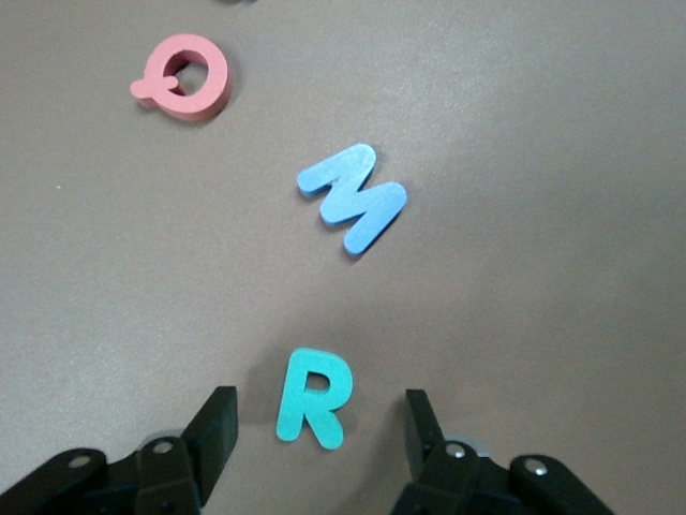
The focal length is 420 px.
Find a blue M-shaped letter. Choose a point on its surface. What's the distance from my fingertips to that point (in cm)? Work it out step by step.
Where the fingertips would meet: at (320, 419), depth ≈ 16.4 cm
Blue M-shaped letter: at (354, 200), depth ≈ 15.8 cm
Forward = object depth − fingertip depth = 15.8 − 16.4 = -0.6 cm
Right of the fingertips ≈ 1.3 cm
Down from the fingertips ≈ -8.6 cm
Straight-line distance = √(forward² + right² + down²) = √((-0.6)² + 1.3² + (-8.6)²) = 8.7 cm
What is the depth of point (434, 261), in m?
0.164
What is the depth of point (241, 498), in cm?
15.7
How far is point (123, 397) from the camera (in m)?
0.160
